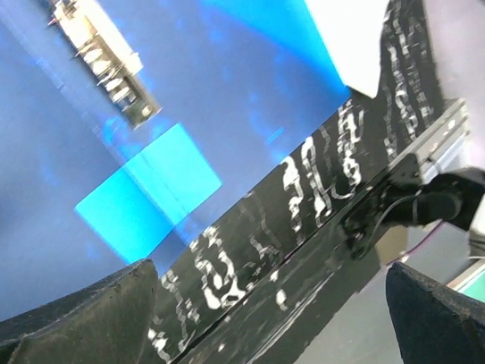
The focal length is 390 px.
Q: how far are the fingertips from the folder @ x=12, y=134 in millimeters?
226 mm
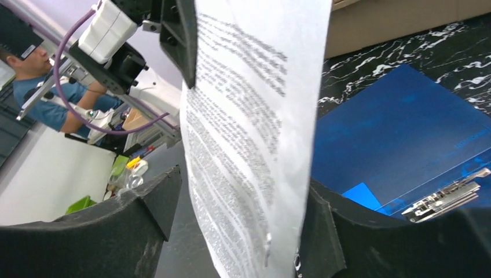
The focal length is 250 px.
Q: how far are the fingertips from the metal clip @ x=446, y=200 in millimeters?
397 mm
